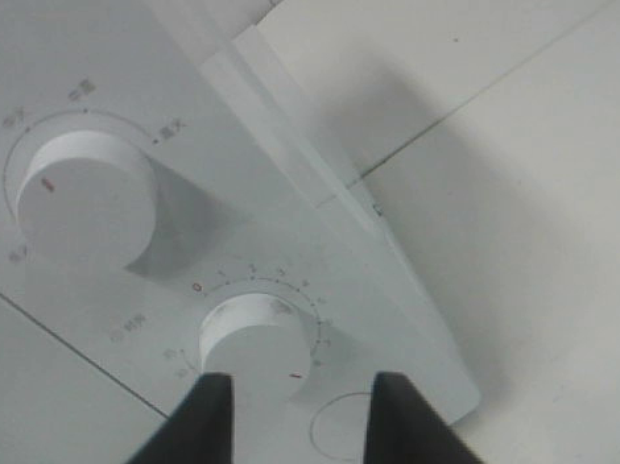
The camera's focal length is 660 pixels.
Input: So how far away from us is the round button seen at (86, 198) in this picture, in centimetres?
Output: About 17.8 cm.
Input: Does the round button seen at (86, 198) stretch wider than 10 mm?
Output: Yes.
